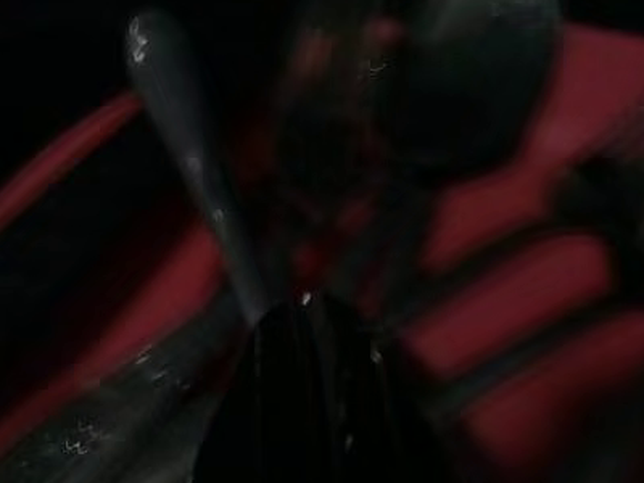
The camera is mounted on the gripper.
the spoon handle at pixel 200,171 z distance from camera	11cm
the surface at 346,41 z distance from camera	17cm
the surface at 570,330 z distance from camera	13cm
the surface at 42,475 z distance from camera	10cm
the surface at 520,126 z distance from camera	17cm
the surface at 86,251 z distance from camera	14cm
